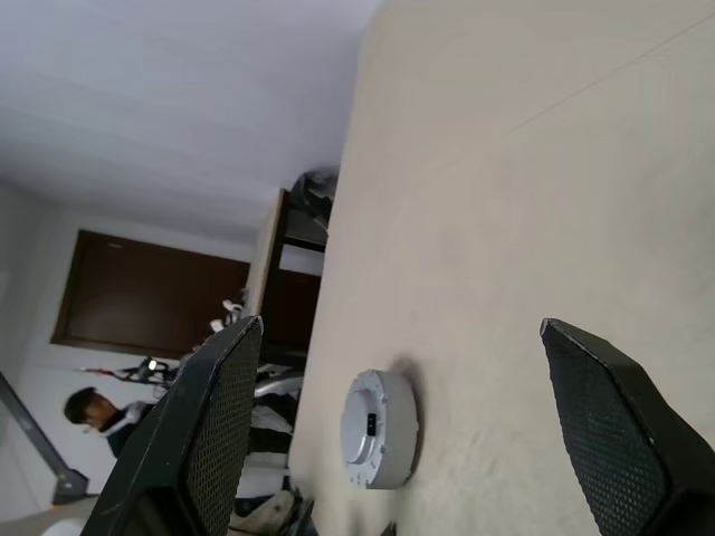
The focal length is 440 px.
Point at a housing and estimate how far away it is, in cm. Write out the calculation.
Location: (380, 429)
Endpoints: (374, 488), (384, 371)
Apparent span = √((384 − 374)² + (488 − 371)²) = 117 px
Physical span ≈ 8.7 cm
Depth = focal length × physical span ÷ apparent span = 440 × 8.7 ÷ 117 = 32.7 cm
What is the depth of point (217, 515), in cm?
7.1
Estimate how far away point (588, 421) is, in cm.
8.2
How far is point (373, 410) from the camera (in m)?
0.34
